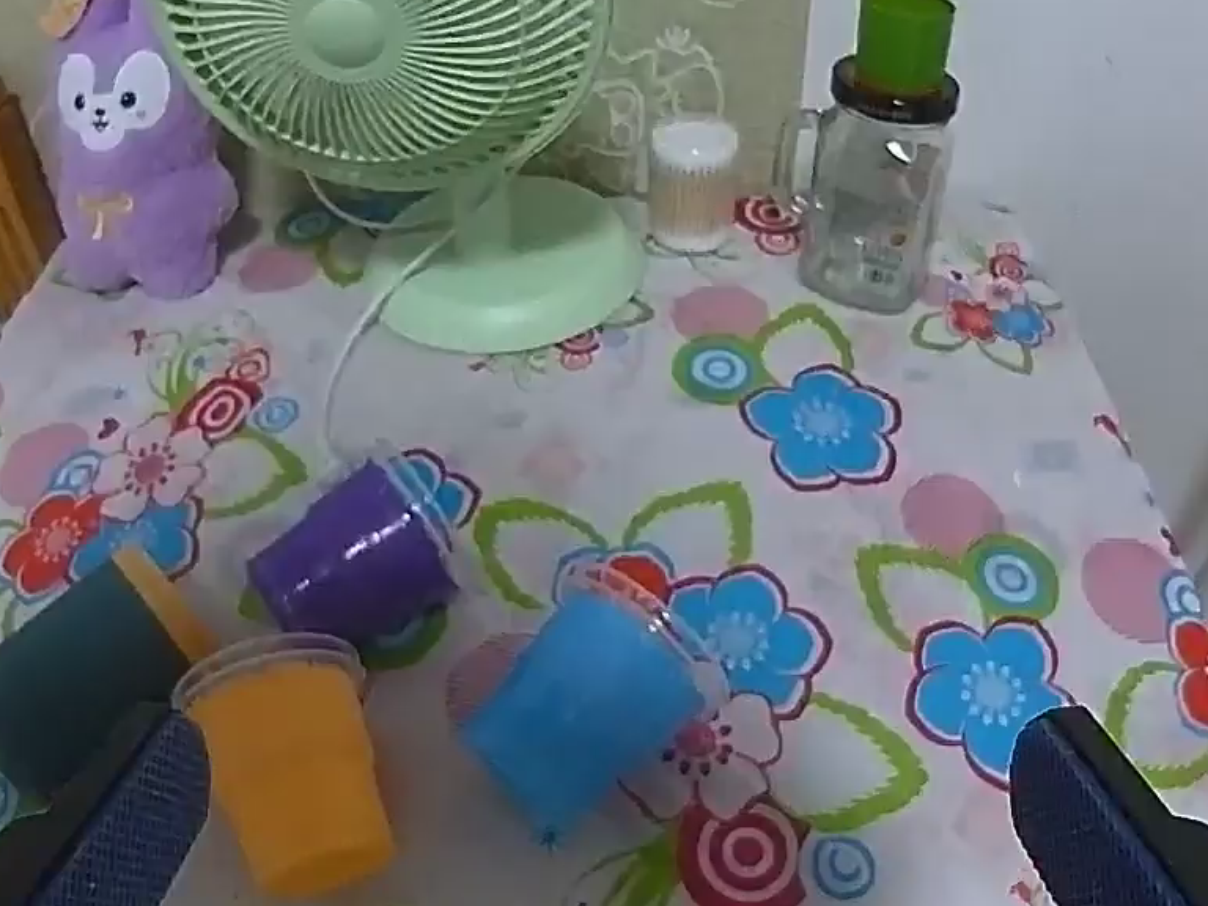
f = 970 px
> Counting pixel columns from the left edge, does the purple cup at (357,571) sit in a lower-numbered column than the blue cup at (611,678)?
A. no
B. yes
B. yes
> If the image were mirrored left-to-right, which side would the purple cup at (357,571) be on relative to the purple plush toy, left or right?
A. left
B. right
A. left
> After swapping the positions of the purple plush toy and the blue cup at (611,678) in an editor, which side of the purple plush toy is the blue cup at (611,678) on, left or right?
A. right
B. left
B. left
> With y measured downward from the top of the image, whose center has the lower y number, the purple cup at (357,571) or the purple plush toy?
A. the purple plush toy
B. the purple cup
A. the purple plush toy
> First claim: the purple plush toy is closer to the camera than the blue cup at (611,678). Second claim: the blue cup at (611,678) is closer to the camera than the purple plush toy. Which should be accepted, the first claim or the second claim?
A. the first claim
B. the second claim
B. the second claim
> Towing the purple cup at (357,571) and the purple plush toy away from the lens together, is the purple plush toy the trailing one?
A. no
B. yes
A. no
